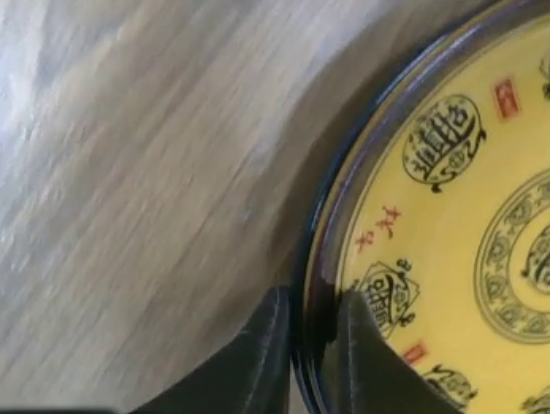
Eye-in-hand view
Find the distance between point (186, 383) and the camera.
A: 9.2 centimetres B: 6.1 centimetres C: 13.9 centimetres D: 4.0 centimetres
A
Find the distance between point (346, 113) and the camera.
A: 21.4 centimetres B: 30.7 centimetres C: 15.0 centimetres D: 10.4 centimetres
C
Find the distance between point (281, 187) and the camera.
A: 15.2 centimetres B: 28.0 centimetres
A
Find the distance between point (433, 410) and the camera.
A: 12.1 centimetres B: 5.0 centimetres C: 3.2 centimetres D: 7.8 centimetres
D
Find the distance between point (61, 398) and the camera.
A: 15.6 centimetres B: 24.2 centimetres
A
